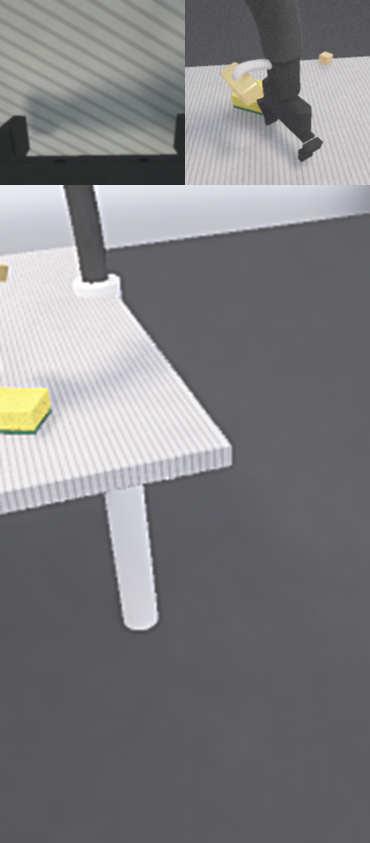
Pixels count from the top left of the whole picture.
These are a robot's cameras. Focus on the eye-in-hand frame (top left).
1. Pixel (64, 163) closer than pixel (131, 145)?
Yep.
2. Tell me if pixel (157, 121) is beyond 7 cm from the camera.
Yep.
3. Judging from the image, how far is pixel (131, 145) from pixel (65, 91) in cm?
Looks like 6.1 cm.
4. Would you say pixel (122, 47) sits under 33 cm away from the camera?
Yep.
